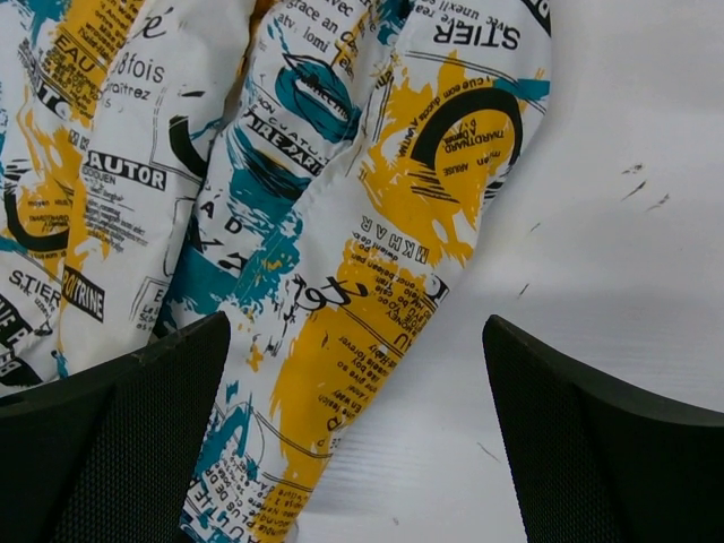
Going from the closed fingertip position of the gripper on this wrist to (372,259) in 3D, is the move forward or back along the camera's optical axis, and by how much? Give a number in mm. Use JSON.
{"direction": "forward", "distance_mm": 74}

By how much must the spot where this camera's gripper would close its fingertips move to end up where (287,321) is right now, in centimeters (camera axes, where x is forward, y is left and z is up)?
(6.8, 3.5, -0.7)

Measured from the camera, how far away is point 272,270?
229mm

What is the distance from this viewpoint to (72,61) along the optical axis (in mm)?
272

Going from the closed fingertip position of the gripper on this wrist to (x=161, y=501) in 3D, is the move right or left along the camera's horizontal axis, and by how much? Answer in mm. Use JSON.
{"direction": "left", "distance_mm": 43}

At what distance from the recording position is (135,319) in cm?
23.2

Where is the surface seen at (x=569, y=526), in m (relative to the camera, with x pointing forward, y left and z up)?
(0.084, -0.038, -0.050)

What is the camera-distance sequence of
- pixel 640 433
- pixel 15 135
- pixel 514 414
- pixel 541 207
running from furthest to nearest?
pixel 15 135 → pixel 541 207 → pixel 514 414 → pixel 640 433

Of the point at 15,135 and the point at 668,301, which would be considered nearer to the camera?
the point at 668,301

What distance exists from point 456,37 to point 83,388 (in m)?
0.21

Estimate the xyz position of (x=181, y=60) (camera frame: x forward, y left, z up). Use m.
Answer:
(0.232, 0.101, 0.110)

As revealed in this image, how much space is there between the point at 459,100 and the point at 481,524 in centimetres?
24.1

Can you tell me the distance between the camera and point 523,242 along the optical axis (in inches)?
10.07

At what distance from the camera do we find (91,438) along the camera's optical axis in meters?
0.08

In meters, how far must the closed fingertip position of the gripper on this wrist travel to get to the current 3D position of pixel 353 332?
0.07

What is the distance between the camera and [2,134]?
0.31 metres

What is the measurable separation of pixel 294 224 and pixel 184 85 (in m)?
0.09

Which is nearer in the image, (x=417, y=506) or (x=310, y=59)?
(x=310, y=59)

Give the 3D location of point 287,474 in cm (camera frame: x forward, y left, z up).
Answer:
(20.8, 4.0, -9.7)

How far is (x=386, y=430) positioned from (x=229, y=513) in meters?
0.10

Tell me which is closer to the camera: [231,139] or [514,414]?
[514,414]

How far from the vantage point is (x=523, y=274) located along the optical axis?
256 millimetres

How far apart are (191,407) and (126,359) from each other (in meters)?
0.03

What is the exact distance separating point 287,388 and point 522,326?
5.40 inches

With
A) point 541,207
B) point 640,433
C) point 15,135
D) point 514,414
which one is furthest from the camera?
point 15,135

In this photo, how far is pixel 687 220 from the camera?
24.0 cm

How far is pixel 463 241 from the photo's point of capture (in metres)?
0.23
